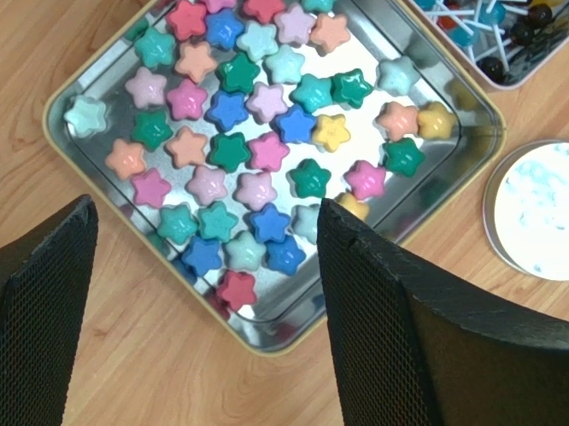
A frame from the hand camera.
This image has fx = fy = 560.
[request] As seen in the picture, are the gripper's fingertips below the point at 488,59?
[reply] yes
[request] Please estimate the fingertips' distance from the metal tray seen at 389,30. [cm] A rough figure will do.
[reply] 22 cm
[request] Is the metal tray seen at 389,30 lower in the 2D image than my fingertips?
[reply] no
